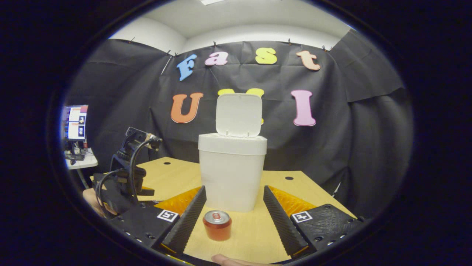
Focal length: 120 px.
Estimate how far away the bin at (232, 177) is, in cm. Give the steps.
Real span ≈ 18.6 cm
Edge pixels: (198, 150), (265, 154)
Apparent span = sqrt((265 - 198)^2 + (154 - 150)^2) = 67 px
Distance = focal length * real span / apparent span = 120 * 18.6 / 67 = 33.3 cm
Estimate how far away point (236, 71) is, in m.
0.84
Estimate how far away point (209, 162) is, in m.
0.32
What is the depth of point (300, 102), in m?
0.71
